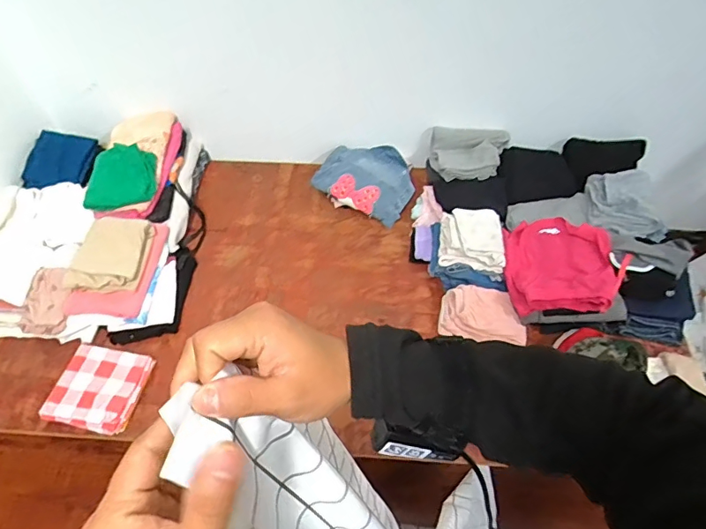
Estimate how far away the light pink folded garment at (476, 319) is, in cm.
113.7
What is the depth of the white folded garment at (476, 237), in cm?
117.1
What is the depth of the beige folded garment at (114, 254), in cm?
119.4
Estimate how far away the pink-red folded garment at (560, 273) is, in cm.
109.5
